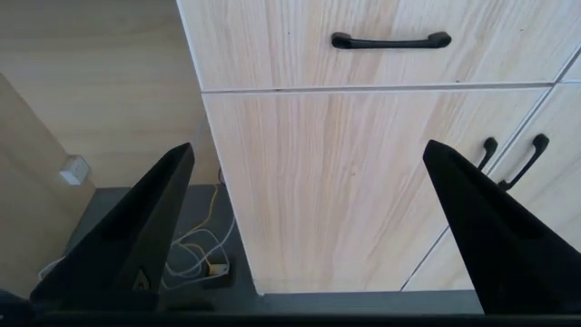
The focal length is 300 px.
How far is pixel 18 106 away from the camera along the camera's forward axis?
91.3 centimetres

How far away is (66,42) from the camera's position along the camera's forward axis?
773 millimetres

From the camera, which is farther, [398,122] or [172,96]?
[172,96]

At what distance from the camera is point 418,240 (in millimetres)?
800

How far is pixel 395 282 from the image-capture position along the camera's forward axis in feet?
3.38

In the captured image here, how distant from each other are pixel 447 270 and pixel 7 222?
136.4 cm

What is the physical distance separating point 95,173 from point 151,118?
1.326 ft

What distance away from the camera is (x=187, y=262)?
1056 mm

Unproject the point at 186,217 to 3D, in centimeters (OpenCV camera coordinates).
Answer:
(-40.3, 21.6, 115.0)

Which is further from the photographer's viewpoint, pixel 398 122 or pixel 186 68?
pixel 186 68

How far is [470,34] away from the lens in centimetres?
36.6

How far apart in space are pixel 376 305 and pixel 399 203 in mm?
497

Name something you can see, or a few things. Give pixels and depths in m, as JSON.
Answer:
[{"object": "drawers", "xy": [381, 54], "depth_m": 0.371}]

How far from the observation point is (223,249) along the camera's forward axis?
1.08 metres

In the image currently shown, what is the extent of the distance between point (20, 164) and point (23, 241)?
0.822ft

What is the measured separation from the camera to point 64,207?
1.13 m

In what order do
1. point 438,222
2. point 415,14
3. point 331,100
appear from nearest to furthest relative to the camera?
point 415,14
point 331,100
point 438,222

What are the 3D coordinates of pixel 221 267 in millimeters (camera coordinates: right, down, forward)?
(-241, 372, 1043)
